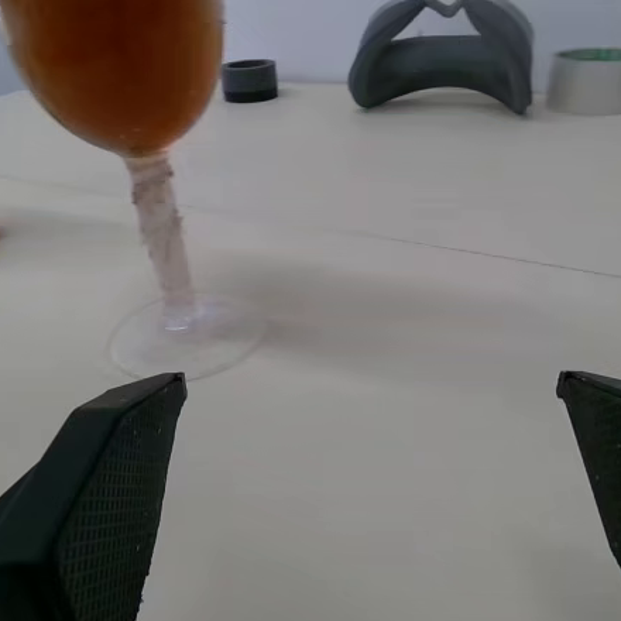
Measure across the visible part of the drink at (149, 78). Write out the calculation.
Actual span ≈ 5.9 cm
Opposite edges: (26, 78), (216, 78)
Span in the image = 216 - 26 = 190 px
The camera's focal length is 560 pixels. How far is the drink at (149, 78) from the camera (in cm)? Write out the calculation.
Distance = focal length * actual span / span in the image = 560 * 5.9 / 190 = 17.4 cm
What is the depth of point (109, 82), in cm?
16.6
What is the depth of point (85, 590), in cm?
6.2
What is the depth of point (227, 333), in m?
0.238
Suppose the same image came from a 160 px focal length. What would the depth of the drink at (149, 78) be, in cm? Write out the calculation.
Distance = focal length * actual span / span in the image = 160 * 5.9 / 190 = 5.0 cm
